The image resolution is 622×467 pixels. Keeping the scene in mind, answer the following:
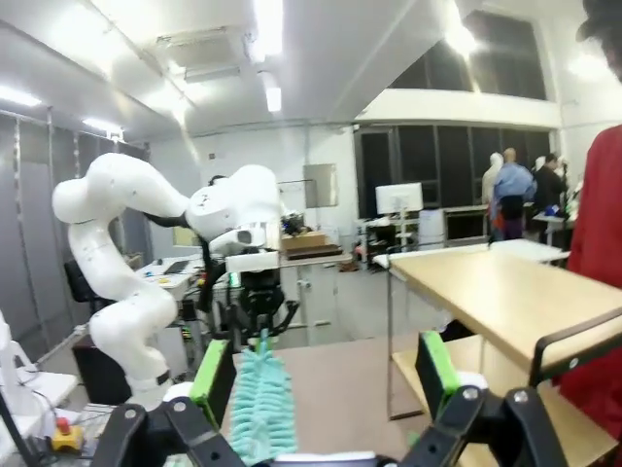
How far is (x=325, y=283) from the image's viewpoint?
5.058m

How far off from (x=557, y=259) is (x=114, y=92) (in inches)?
170.84

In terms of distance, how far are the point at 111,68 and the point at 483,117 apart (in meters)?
6.168

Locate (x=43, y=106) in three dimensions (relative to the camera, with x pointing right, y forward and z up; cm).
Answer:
(-288.4, 275.8, 145.9)

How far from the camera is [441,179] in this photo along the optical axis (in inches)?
278.88

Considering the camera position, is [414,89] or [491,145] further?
[491,145]

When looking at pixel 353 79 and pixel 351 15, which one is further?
pixel 353 79

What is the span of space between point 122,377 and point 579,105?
282.55 inches

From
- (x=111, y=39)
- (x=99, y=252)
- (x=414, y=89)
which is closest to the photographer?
(x=99, y=252)

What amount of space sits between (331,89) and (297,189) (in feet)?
7.147

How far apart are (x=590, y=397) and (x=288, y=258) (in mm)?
1997

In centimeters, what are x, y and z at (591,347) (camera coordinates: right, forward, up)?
(22.0, 20.2, -8.3)

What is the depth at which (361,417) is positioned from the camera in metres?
0.668

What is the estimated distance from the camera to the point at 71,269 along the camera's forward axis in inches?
97.20

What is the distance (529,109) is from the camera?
5.808 m

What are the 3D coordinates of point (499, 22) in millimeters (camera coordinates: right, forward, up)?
(3669, 5178, 4290)

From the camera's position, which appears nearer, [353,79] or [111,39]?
[111,39]

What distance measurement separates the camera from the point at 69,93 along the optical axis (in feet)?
9.016

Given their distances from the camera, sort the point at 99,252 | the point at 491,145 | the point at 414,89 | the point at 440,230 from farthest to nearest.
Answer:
the point at 491,145, the point at 414,89, the point at 440,230, the point at 99,252

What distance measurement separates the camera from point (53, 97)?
268.4cm

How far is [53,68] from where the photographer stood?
2.177 m

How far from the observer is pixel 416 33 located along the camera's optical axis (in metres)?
2.522

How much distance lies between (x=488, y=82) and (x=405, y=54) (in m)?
3.612
